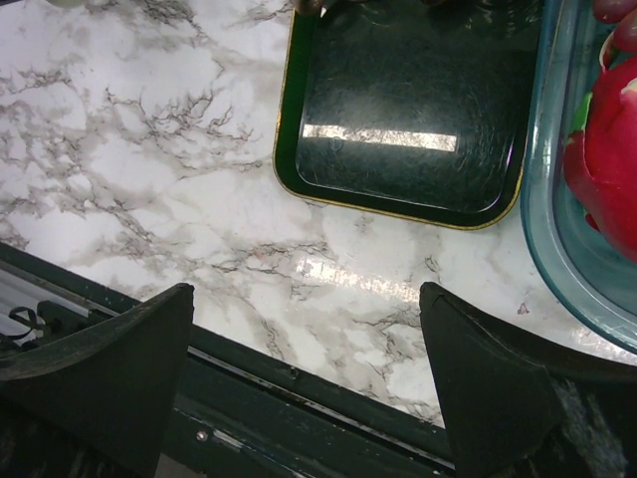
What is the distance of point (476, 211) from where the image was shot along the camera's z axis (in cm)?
27.0

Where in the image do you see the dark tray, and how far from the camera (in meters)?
(408, 139), 0.287 meters

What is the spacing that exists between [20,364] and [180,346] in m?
0.06

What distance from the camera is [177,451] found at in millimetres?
425

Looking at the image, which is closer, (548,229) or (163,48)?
(548,229)

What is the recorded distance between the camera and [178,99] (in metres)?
0.38

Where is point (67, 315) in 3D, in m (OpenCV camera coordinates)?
(-0.320, 0.093, 0.486)

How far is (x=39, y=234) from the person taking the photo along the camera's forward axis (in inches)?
19.67

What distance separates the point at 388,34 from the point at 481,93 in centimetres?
8.2

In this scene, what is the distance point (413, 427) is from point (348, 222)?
0.17 m

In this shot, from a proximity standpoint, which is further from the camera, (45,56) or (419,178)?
(45,56)

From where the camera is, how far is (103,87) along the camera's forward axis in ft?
1.39

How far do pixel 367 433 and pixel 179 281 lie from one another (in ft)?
0.77

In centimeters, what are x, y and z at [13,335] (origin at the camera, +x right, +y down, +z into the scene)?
(-42.3, 12.9, 53.1)

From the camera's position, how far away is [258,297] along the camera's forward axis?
36.3 centimetres

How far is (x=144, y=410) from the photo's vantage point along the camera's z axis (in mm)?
106

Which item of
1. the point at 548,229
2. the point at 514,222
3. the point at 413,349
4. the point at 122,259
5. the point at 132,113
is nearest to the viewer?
the point at 548,229

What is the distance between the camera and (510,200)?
0.25 m
